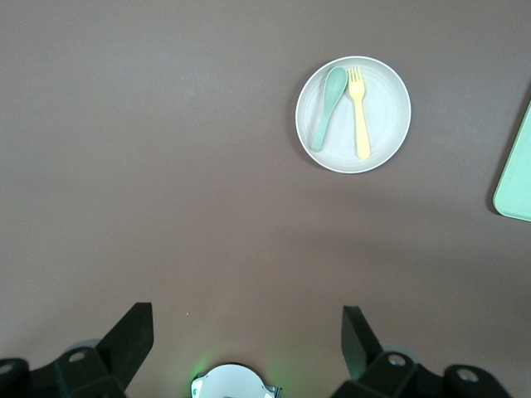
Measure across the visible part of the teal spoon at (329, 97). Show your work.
True size ≈ 14.5 cm
Opposite edges: (310, 147), (341, 68)
Size in the image = √((341 - 310)² + (147 - 68)²) = 85 px
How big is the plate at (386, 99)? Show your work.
True size ≈ 20.3 cm
Opposite edges: (353, 56), (353, 172)
Size in the image = 172 - 56 = 116 px
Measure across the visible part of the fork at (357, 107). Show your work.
True size ≈ 15.8 cm
Opposite edges: (354, 68), (363, 158)
Size in the image = √((363 - 354)² + (158 - 68)²) = 90 px
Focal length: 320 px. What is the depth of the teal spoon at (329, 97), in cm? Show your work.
Distance = focal length × true size / size in the image = 320 × 14.5 / 85 = 54.6 cm
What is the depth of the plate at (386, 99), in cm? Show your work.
Distance = focal length × true size / size in the image = 320 × 20.3 / 116 = 56.0 cm
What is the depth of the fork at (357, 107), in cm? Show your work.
Distance = focal length × true size / size in the image = 320 × 15.8 / 90 = 56.2 cm
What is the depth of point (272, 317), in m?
0.681
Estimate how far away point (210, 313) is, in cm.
68.7
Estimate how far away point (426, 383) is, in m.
0.101
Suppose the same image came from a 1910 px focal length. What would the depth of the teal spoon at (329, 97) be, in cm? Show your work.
Distance = focal length × true size / size in the image = 1910 × 14.5 / 85 = 325.8 cm
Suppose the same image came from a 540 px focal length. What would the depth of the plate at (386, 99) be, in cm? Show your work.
Distance = focal length × true size / size in the image = 540 × 20.3 / 116 = 94.5 cm
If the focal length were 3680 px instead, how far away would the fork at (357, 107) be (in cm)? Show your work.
Distance = focal length × true size / size in the image = 3680 × 15.8 / 90 = 646.0 cm
